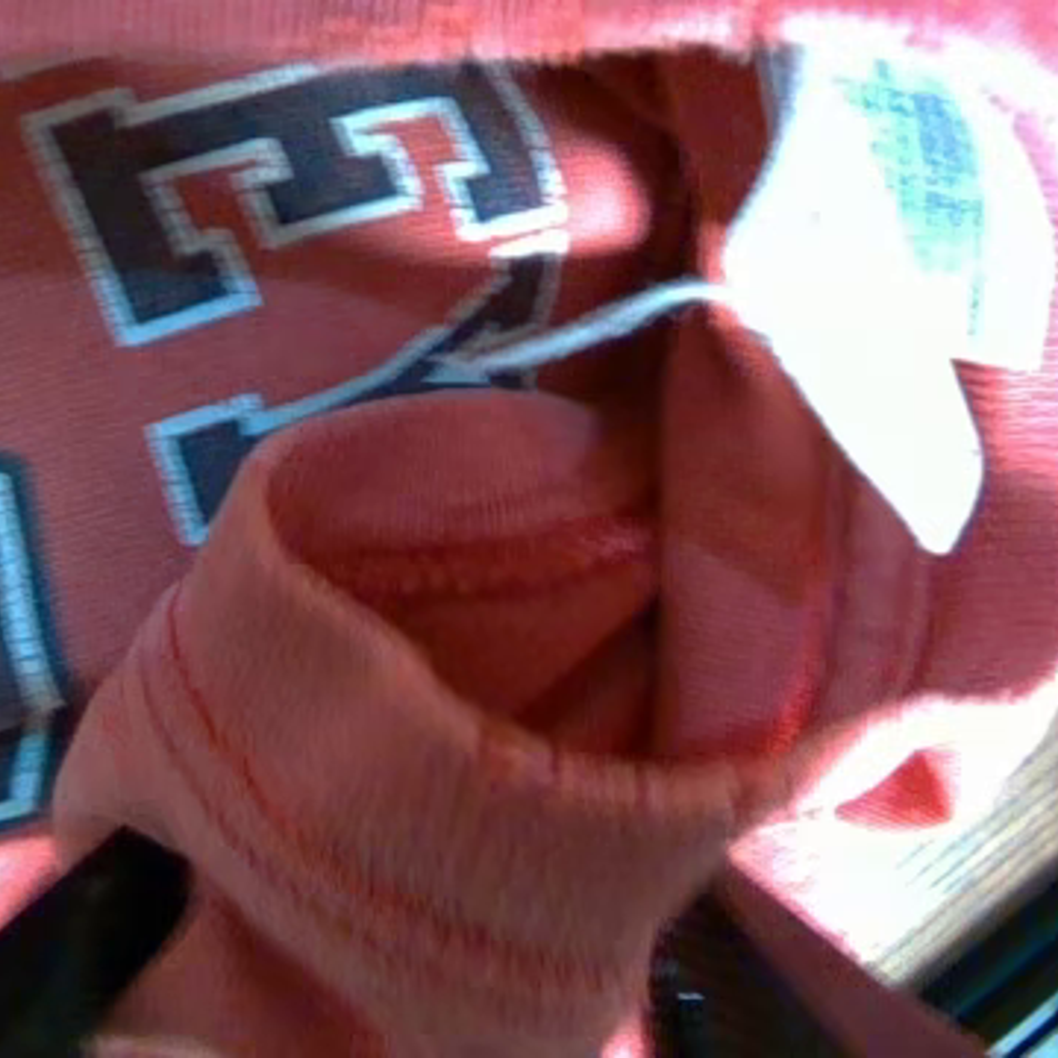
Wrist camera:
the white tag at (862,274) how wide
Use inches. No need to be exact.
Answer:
Looks like 1 inch.
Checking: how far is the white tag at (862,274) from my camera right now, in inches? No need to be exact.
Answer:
It's roughly 3 inches from the lens.
